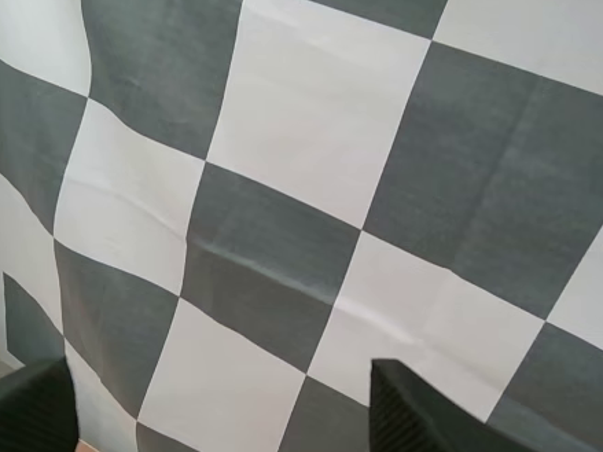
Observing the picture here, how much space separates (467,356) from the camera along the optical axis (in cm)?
42.0

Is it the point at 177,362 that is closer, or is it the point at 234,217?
the point at 234,217

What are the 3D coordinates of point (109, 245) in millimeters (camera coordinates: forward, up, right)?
(550, -20, -202)

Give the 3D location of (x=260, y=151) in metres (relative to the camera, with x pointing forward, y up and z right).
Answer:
(0.451, 0.063, -0.035)

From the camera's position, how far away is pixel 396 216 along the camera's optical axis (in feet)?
1.371

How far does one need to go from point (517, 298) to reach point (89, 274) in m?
0.430

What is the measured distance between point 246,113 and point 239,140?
0.024m

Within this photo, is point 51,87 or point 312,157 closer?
point 312,157

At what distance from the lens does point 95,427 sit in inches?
25.42

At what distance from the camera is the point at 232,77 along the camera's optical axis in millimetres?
444

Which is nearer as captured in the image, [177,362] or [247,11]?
[247,11]

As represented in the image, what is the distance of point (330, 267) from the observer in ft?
1.486

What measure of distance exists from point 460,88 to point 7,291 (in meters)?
0.638

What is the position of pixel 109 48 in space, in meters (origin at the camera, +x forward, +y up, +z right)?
(0.483, 0.163, -0.177)

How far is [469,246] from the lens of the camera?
400 millimetres

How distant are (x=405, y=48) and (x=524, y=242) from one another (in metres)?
0.162

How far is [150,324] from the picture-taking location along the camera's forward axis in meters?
0.561

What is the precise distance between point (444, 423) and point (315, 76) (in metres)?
0.363

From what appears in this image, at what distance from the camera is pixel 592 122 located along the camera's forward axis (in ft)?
1.146

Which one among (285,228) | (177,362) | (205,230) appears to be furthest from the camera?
(177,362)

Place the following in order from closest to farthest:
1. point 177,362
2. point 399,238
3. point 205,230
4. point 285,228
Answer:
1. point 399,238
2. point 285,228
3. point 205,230
4. point 177,362

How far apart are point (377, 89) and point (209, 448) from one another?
1.364 feet

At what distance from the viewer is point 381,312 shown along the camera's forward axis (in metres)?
0.444
